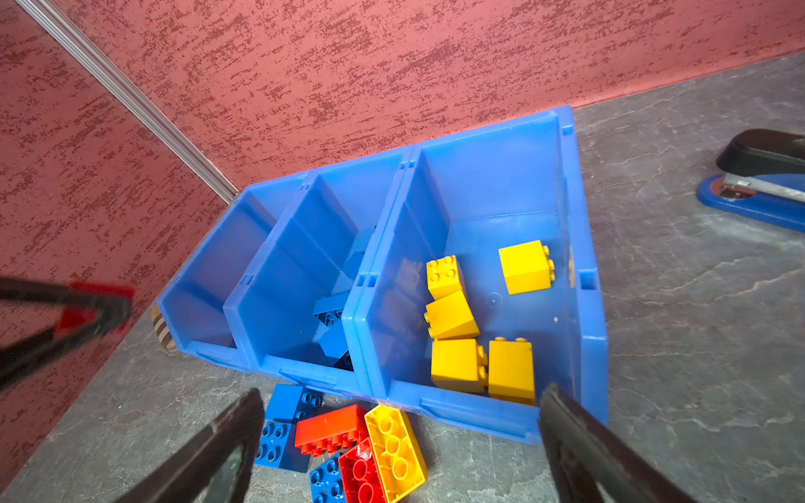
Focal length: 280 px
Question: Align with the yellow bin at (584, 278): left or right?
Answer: right

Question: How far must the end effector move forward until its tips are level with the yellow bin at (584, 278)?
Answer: 7.3 centimetres

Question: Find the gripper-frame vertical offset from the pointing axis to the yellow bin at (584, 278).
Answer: up by 0.2 centimetres

